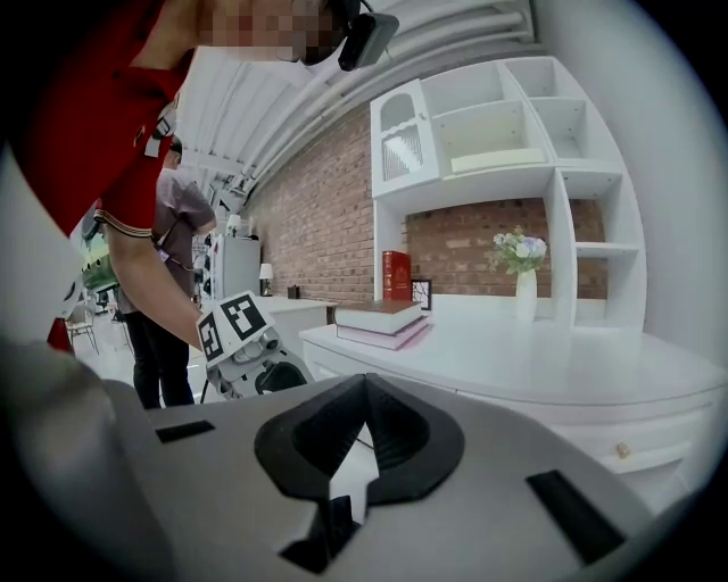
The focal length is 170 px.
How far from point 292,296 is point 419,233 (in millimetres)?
1251

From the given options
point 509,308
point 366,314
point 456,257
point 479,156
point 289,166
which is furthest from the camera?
point 289,166

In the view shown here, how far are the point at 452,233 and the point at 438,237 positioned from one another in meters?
0.073

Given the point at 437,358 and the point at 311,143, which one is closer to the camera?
the point at 437,358

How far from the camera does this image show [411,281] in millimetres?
852

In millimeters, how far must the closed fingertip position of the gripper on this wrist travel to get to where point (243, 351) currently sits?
168

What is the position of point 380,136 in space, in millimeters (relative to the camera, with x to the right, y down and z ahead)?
(65, -727, 657)

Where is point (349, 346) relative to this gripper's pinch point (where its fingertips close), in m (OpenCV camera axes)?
(-0.030, 0.068, 0.252)

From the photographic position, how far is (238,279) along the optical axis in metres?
1.996

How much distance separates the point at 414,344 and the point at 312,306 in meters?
0.907

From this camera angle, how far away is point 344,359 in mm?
351

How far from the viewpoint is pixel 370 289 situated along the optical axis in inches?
45.16

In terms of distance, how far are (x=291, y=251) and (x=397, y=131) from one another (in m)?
1.522

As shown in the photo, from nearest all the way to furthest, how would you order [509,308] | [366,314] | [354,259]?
[366,314] → [509,308] → [354,259]

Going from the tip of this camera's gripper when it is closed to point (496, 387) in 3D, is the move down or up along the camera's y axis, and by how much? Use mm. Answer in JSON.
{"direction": "down", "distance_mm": 77}

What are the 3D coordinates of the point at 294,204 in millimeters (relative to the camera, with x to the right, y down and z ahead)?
(-812, -959, 1722)

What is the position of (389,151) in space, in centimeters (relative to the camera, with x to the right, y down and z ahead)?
(10.1, -61.2, 63.9)

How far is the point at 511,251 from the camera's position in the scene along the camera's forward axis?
0.460 meters

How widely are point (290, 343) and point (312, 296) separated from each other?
60.8 cm

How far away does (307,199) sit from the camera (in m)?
1.563

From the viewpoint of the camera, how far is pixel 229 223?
190.6 centimetres

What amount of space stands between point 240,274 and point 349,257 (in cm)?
174.9

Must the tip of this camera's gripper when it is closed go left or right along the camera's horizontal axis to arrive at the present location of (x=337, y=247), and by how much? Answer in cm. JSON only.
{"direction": "left", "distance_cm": 22.6}

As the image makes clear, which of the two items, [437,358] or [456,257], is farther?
[456,257]

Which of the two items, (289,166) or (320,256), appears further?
(289,166)

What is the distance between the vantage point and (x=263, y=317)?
0.726 feet

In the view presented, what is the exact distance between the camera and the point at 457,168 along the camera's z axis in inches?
19.31
